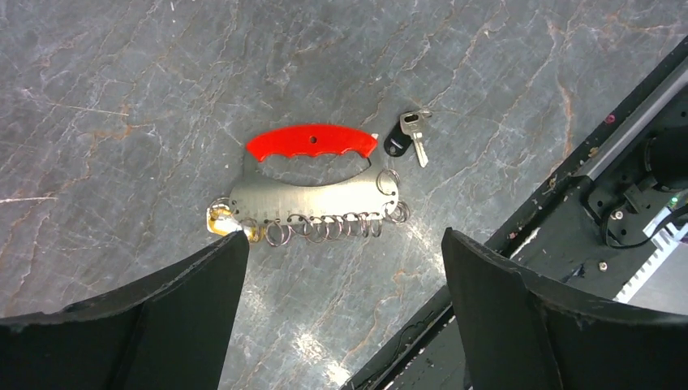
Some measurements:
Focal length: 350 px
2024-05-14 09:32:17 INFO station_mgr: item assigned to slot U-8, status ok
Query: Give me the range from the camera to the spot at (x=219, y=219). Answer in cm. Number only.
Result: 30.4
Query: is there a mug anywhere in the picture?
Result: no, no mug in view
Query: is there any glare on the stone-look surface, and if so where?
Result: yes, bright patches near the bottom
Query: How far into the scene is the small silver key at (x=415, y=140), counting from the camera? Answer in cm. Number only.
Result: 33.2
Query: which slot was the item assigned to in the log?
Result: slot U-8
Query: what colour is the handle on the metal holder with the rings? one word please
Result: red
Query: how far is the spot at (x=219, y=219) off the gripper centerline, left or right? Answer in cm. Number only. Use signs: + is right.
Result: -11.1
